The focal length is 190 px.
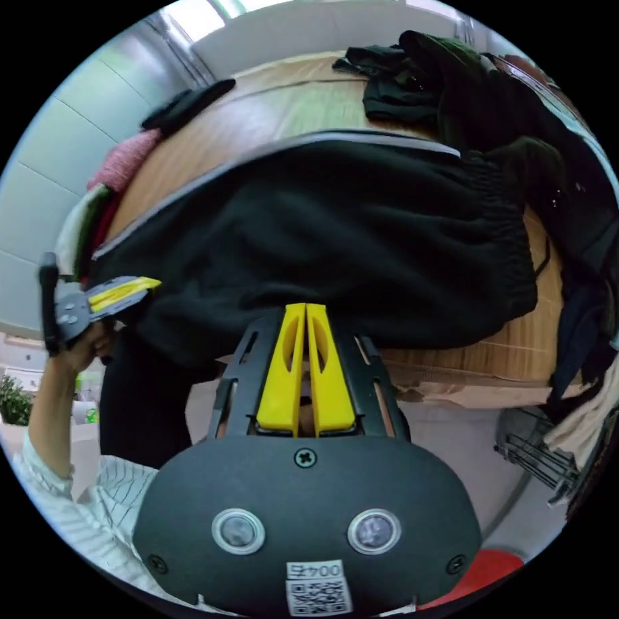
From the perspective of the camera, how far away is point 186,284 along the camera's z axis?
0.26 meters

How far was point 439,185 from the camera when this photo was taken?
0.16 m

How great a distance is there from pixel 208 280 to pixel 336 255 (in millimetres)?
180

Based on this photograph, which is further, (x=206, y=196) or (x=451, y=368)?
(x=206, y=196)

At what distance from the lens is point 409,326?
6.46 inches

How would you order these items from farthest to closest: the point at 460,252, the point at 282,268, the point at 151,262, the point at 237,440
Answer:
the point at 151,262 → the point at 282,268 → the point at 460,252 → the point at 237,440

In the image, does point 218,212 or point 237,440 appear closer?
point 237,440

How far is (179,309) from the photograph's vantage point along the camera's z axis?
240 millimetres

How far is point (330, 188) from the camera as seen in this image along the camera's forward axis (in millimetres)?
220

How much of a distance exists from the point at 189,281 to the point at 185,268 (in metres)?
0.03

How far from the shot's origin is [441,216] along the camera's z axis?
0.521ft

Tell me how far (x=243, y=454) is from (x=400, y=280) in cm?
18.8

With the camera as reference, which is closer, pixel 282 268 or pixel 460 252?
pixel 460 252

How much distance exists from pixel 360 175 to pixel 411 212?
8.9cm

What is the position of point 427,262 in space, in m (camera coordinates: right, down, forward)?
(0.121, -0.049, 0.169)

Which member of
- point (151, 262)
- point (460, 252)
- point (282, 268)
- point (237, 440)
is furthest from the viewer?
point (151, 262)

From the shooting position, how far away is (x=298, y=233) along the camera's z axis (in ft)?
0.72

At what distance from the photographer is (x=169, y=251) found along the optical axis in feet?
0.94

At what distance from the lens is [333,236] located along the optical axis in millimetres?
208

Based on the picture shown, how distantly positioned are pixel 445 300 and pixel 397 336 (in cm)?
6.0

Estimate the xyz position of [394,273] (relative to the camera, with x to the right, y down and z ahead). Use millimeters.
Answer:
(87, -37, 180)

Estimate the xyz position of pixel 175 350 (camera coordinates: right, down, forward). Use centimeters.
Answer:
(-20.3, 6.0, 23.6)

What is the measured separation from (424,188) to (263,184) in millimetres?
224
